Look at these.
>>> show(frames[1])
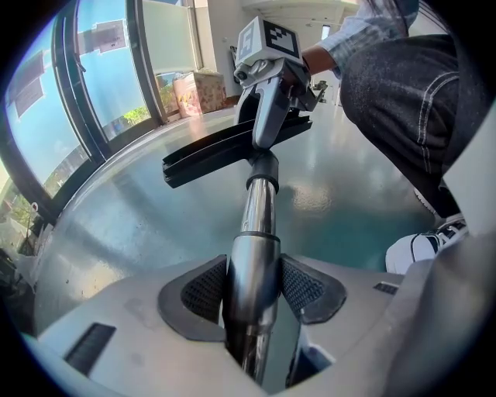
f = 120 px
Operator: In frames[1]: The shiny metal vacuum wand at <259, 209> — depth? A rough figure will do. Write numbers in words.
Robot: One hundred seven millimetres
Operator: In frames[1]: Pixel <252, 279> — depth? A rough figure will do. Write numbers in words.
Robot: Sixty-nine millimetres
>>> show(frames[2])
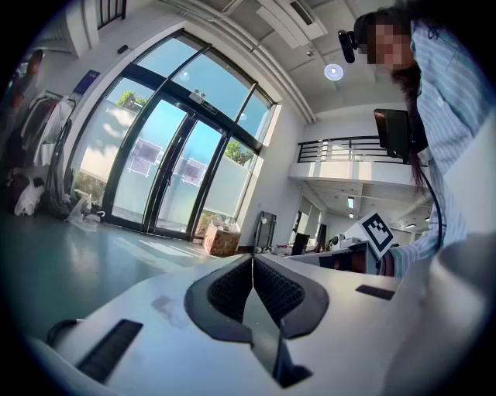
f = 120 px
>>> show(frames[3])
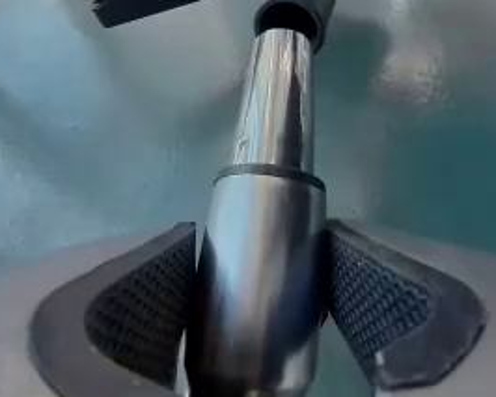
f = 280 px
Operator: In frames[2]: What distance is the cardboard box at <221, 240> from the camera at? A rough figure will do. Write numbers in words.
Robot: Two thousand one hundred forty-eight millimetres
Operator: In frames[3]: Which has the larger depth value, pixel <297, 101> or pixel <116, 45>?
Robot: Pixel <116, 45>
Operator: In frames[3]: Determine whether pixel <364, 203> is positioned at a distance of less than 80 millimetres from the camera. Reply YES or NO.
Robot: NO
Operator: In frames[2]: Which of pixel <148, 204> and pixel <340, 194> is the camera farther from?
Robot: Pixel <340, 194>
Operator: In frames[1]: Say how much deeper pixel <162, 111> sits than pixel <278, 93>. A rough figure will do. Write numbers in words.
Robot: Nine hundred forty-seven millimetres
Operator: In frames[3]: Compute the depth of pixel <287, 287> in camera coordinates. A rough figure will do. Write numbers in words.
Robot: Eighty-eight millimetres
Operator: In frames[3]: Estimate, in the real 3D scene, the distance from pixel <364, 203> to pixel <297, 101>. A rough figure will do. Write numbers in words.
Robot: Seventy-eight millimetres
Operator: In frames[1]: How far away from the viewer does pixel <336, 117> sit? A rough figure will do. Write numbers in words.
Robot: Seven hundred thirty-seven millimetres
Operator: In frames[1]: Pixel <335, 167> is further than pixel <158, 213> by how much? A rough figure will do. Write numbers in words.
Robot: Fifty-five millimetres
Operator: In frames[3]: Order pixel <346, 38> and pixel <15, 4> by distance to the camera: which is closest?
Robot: Pixel <346, 38>
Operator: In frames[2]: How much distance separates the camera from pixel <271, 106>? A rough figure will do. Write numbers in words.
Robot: Three thousand one hundred five millimetres
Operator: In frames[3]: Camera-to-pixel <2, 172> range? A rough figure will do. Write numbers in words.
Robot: One hundred ninety-four millimetres
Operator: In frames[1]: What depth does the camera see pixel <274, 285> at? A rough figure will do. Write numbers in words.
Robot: Seventy-one millimetres
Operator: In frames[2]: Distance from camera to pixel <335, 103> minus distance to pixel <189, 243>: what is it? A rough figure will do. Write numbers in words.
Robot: Eight hundred ninety-five millimetres
